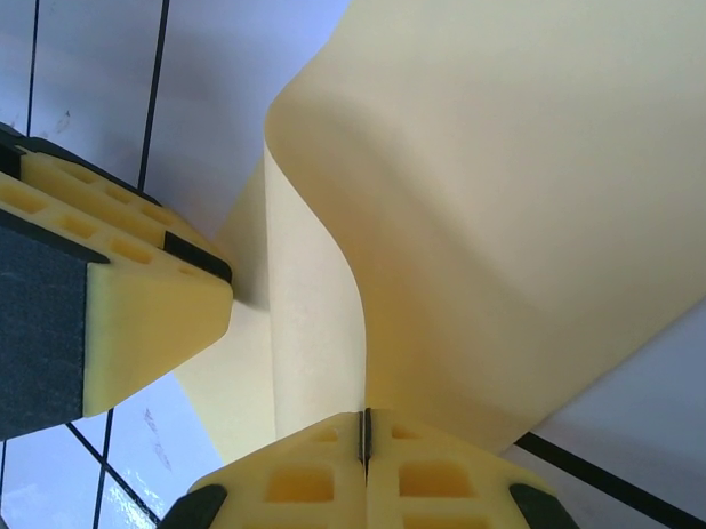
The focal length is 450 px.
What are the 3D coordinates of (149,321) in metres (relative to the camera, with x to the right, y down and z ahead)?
(-0.045, 0.013, 0.100)

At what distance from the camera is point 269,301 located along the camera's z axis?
12.1 cm

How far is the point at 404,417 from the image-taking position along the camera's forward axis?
0.278 feet

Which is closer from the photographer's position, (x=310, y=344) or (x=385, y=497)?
(x=385, y=497)

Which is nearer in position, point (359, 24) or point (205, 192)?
point (359, 24)

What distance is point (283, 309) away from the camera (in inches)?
4.44

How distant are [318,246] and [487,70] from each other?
0.05m

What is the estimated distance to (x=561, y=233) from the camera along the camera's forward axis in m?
0.08

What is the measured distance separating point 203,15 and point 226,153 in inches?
1.74

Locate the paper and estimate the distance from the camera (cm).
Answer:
(505,221), 9.0 cm

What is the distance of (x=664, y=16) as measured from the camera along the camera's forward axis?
0.07 meters

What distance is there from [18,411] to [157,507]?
3.76 inches

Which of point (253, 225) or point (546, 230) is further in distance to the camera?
point (253, 225)

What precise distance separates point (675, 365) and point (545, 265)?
0.03m

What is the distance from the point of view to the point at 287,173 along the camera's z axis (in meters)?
0.12

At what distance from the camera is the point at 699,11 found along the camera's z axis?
71 mm

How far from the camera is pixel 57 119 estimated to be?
19.7 cm

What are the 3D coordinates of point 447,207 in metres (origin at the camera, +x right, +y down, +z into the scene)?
(0.020, -0.012, 0.096)
